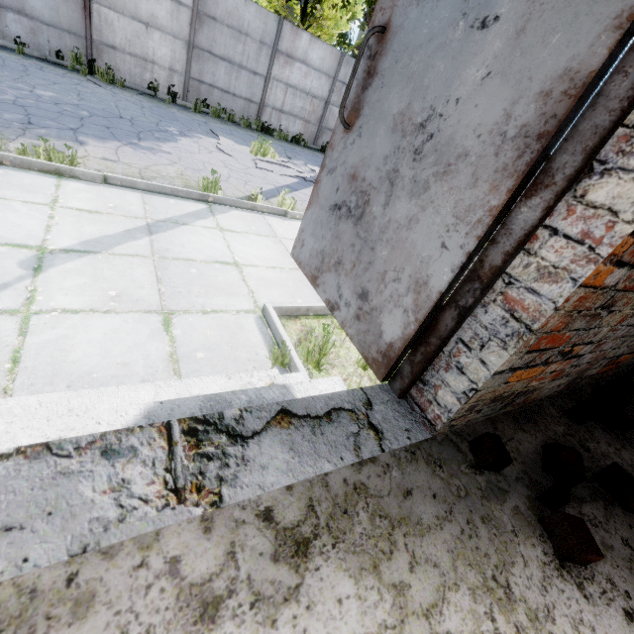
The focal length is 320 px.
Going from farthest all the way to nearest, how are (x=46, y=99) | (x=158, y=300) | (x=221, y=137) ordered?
1. (x=221, y=137)
2. (x=46, y=99)
3. (x=158, y=300)

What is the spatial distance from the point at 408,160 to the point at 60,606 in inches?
67.0

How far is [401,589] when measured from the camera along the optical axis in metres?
0.87

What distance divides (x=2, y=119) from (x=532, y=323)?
7.94 meters

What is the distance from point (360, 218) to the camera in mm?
1623

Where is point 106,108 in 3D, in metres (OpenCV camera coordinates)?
(-5.25, -5.20, 7.90)

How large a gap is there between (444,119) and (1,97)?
8.69m

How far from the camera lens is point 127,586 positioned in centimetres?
69

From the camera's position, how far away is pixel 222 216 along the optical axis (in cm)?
531

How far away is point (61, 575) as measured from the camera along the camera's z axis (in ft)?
2.18

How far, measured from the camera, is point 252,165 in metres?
8.54

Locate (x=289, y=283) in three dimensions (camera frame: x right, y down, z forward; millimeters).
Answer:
(-375, -456, 4359)

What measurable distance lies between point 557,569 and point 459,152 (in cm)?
149

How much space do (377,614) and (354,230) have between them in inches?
58.5

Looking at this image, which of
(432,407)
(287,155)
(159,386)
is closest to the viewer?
(432,407)

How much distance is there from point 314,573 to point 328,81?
661 inches

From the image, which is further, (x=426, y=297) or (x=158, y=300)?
(x=158, y=300)

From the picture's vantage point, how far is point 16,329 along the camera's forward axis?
2393 millimetres

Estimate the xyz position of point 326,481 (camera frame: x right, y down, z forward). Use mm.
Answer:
(31, 536, 1030)

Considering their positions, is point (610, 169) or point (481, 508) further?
point (481, 508)

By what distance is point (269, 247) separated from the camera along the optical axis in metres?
5.04

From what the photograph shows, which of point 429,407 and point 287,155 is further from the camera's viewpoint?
point 287,155

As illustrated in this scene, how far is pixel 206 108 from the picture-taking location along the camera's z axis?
12.3 metres
